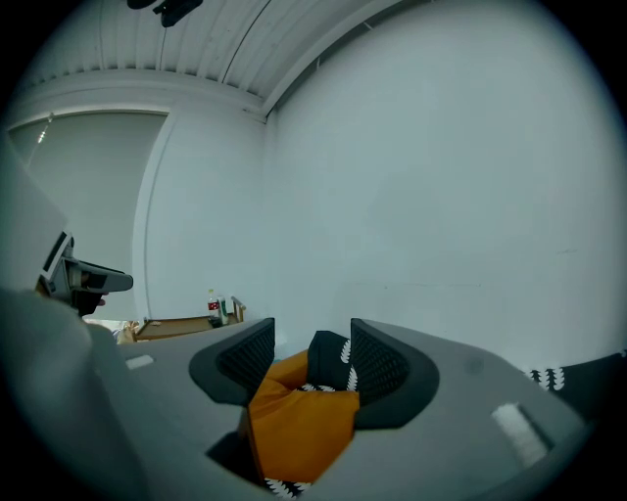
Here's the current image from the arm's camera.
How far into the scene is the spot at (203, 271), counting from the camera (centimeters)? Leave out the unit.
94.7
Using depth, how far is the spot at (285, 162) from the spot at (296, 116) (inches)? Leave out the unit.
18.0
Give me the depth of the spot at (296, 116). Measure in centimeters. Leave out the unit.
104.1
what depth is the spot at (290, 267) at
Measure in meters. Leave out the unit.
1.021
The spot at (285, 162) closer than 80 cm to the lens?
Nope
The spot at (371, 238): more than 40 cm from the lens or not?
Yep
